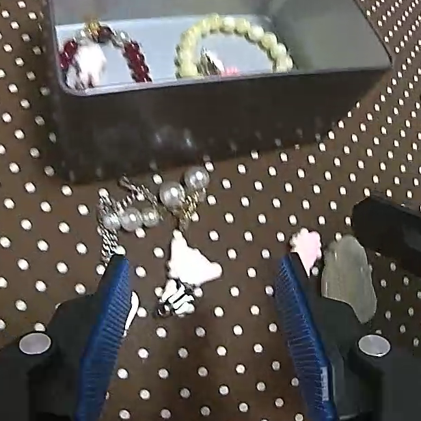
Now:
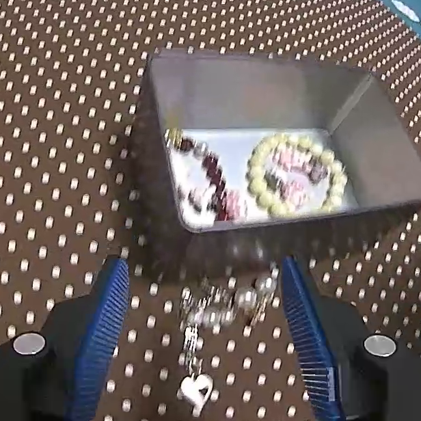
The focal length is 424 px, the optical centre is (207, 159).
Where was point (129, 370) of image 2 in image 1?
[40, 286]
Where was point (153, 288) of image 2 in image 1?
[66, 189]
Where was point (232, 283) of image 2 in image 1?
[157, 179]
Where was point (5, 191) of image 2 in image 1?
out of view
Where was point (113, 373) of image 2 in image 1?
[23, 290]
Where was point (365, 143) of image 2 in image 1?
[313, 24]
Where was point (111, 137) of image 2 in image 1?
[23, 35]
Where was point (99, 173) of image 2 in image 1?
[9, 72]
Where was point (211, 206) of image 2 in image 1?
hidden
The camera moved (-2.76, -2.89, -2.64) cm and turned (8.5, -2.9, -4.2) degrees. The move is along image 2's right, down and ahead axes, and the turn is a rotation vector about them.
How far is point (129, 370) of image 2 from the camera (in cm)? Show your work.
Match in image 1: (40, 286)
Lens distortion: too large to triangulate
Depth by eye ~ 17.7 cm
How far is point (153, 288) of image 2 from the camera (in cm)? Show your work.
Match in image 1: (66, 189)
Lens distortion: too large to triangulate
Depth by eye ~ 20.3 cm
